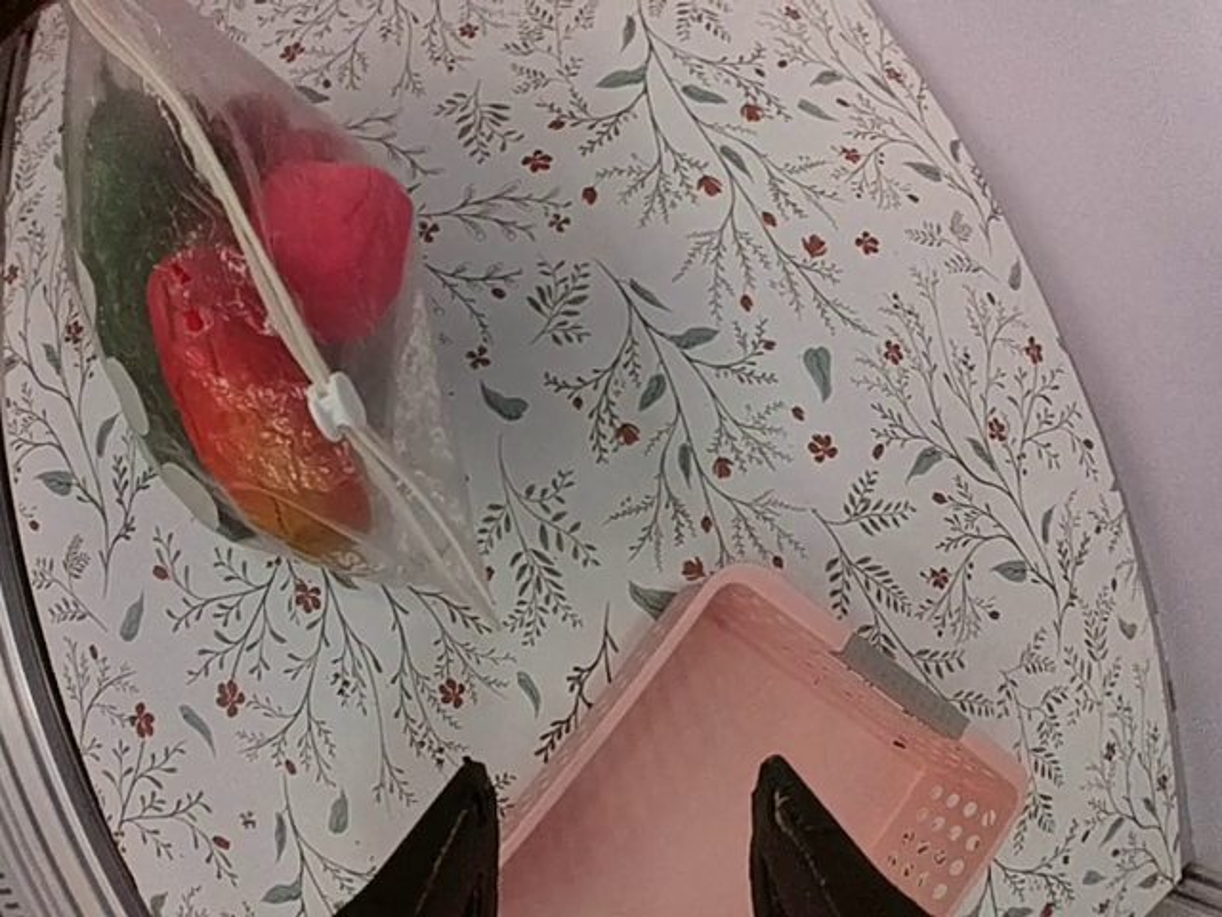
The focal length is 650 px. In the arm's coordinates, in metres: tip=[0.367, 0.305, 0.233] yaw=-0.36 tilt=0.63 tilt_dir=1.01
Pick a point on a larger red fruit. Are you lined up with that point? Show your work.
Larger red fruit: pixel (235, 381)
Going straight down, the gripper lands at: (558, 639)
Offset right in the picture ≈ -0.097 m
Offset up in the picture ≈ 0.086 m
Picture right, in the arm's axes = (cos(yaw), sin(yaw)) = (cos(-0.36), sin(-0.36)) = (0.936, -0.352)
Picture up, in the arm's axes = (-sin(yaw), cos(yaw)) = (0.352, 0.936)
Move = offset right × picture right + offset up × picture up = -0.097 × (0.936, -0.352) + 0.086 × (0.352, 0.936) = (-0.061, 0.115) m
Target = tip + move = (0.367, 0.305) + (-0.061, 0.115) = (0.306, 0.420) m
Length of the move = √((-0.061)² + 0.115²) = 0.130 m
Lined up (within 0.02 m)? 0.130 ≥ 0.02, so no
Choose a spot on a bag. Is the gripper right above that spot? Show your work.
Bag: pixel (243, 272)
Going straight down, the gripper lands at: (558, 639)
Offset right in the picture ≈ -0.094 m
Offset up in the picture ≈ 0.114 m
Picture right, in the arm's axes = (cos(yaw), sin(yaw)) = (cos(-0.36), sin(-0.36)) = (0.936, -0.352)
Picture up, in the arm's axes = (-sin(yaw), cos(yaw)) = (0.352, 0.936)
Move = offset right × picture right + offset up × picture up = -0.094 × (0.936, -0.352) + 0.114 × (0.352, 0.936) = (-0.048, 0.140) m
Target = tip + move = (0.367, 0.305) + (-0.048, 0.140) = (0.319, 0.445) m
Length of the move = √((-0.048)² + 0.140²) = 0.148 m
Lined up (within 0.02 m)? 0.148 ≥ 0.02, so no
